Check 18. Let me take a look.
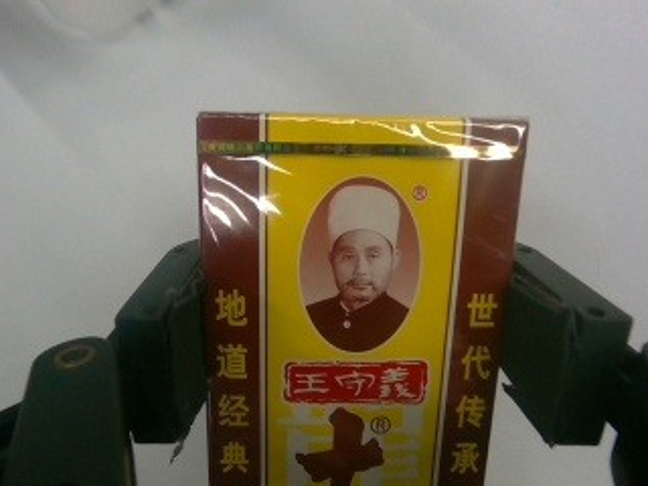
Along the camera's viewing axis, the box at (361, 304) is 8.1 cm out.
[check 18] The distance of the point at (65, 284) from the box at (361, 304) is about 13.0 cm.
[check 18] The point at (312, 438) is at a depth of 8.6 cm.
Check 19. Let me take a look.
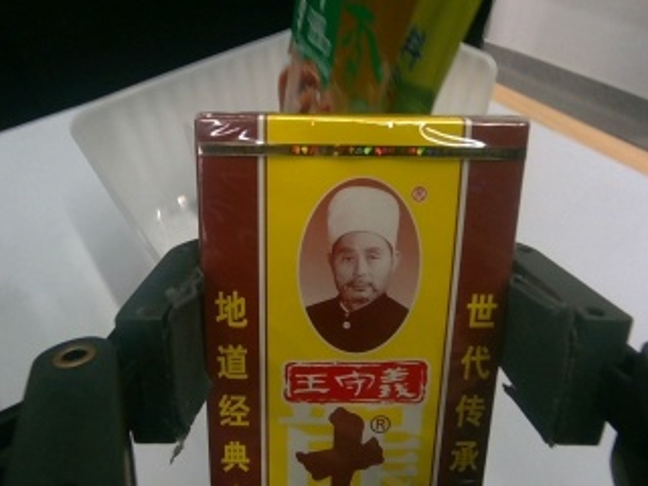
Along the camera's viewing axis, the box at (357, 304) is 8.1 cm out.
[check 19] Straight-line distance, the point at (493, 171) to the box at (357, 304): 3.3 cm.
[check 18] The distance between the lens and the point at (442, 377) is 8.5 cm.
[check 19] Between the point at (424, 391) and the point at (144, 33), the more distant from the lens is the point at (144, 33).
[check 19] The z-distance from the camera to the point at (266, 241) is 7.8 cm.
